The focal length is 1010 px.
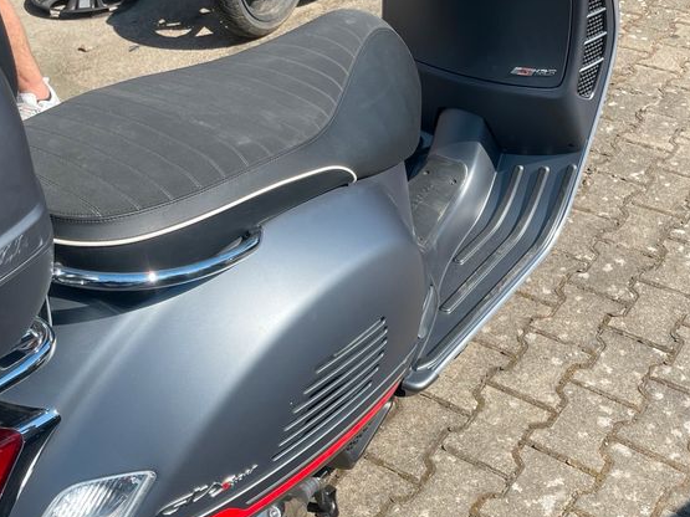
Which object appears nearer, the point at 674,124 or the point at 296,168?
the point at 296,168

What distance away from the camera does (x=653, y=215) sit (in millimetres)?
3310

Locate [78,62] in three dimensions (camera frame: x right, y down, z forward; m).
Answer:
(-1.14, -0.84, 4.34)

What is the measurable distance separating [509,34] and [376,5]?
200 cm

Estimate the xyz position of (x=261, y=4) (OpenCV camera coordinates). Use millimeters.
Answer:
(-367, -1124, 4461)

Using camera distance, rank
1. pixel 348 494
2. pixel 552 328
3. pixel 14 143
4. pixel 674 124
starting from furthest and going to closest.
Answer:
pixel 674 124, pixel 552 328, pixel 348 494, pixel 14 143

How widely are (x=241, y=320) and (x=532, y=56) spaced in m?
1.53

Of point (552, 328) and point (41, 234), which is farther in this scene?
point (552, 328)

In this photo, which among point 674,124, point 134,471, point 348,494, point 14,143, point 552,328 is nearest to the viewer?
point 14,143

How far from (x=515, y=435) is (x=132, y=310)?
4.34 feet

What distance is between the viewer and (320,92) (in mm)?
1880

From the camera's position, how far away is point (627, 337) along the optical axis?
9.28 feet

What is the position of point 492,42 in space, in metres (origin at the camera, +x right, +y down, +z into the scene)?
(0.42, -0.61, 2.81)

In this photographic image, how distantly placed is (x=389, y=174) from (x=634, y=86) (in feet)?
7.37

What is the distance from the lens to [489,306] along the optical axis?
100 inches

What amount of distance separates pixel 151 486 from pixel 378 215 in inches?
25.9

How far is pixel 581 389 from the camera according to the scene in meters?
2.67

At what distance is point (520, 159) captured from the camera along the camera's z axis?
9.59 feet

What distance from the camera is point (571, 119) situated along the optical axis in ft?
9.25

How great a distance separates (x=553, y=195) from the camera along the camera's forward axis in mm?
2812

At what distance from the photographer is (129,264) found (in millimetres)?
1477

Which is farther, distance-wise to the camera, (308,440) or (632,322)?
(632,322)

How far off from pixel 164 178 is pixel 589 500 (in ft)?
4.53
